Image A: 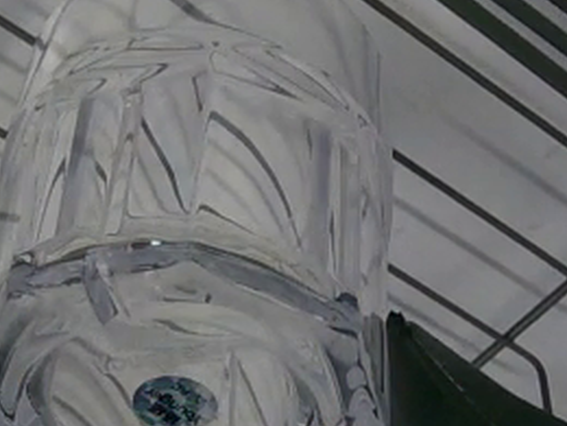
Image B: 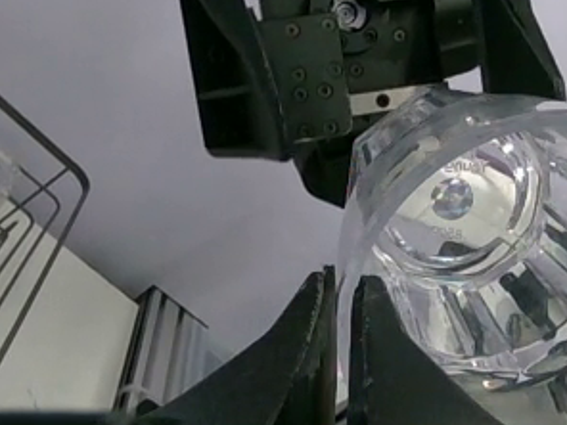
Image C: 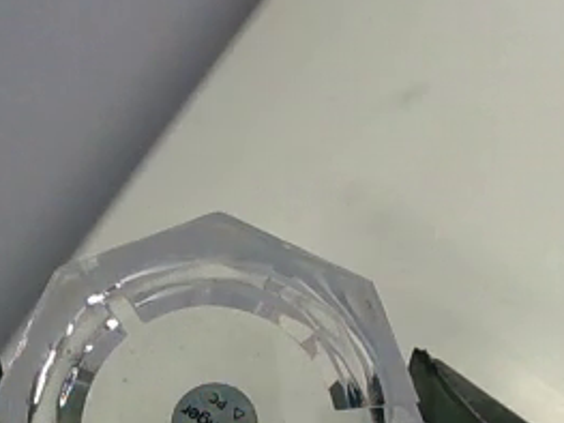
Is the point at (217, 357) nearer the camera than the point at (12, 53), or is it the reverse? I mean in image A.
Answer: the point at (217, 357)
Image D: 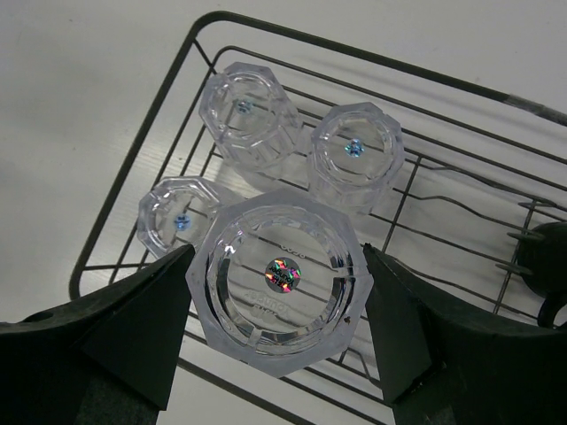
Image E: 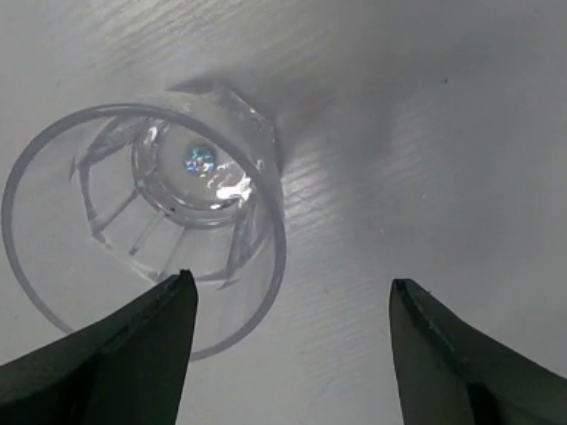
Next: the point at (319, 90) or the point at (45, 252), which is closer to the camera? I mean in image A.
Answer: the point at (45, 252)
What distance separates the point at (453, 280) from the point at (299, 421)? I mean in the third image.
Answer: 0.431 meters
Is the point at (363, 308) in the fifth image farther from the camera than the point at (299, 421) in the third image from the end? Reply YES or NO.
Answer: YES
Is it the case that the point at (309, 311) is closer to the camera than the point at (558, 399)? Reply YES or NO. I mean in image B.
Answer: YES
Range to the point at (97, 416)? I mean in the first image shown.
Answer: 0.131 meters
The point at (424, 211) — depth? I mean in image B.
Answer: 0.180 meters
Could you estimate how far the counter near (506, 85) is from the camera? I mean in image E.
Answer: 0.233 meters
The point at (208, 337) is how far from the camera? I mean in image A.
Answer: 0.121 meters
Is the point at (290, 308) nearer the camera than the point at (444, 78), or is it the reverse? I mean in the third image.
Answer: the point at (290, 308)
